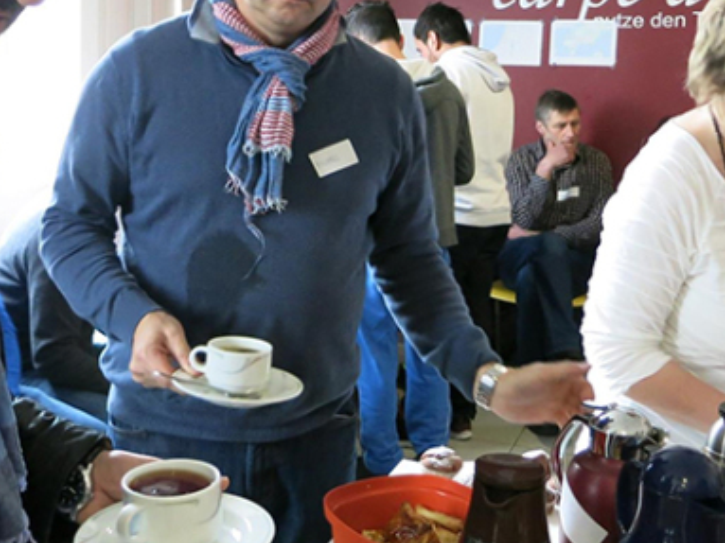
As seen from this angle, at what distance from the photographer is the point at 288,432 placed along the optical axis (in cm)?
155

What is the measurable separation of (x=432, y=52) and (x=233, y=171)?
10.9 feet

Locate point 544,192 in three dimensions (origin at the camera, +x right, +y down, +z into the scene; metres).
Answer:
(0.90, -0.41, 4.94)

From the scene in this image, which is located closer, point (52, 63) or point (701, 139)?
point (701, 139)

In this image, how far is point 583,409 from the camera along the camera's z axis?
1.27 metres

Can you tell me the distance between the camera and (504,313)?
197 inches

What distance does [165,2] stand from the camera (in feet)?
16.2

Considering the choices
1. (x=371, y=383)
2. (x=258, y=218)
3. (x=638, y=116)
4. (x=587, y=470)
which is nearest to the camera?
(x=587, y=470)

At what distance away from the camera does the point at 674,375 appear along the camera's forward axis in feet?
5.03

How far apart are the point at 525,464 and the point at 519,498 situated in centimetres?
4

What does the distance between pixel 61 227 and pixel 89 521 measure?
2.12 feet

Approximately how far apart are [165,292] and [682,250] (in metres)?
0.83

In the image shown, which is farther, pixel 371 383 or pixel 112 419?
pixel 371 383

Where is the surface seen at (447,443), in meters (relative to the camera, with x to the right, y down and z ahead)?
(0.33, 0.69, 4.01)

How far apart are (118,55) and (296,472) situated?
75cm

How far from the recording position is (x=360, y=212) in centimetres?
162

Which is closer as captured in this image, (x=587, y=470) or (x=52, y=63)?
(x=587, y=470)

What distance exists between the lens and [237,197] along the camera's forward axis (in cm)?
151

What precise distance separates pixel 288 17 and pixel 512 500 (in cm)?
88

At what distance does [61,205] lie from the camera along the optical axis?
5.18 ft

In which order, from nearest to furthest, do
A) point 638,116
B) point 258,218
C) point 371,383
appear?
point 258,218
point 371,383
point 638,116

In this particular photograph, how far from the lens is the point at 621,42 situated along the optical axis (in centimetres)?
560

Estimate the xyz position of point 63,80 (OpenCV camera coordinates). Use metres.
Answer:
(-1.38, -0.88, 4.26)
